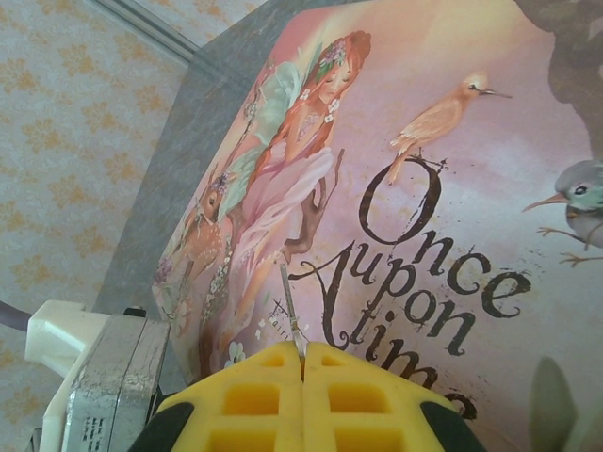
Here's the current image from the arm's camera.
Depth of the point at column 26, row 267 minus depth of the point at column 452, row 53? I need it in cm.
47.8
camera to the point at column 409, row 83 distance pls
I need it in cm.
12.4
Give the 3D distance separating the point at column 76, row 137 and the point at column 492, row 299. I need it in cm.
71.2
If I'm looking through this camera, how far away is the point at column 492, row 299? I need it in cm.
8.3
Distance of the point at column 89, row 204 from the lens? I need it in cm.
64.2
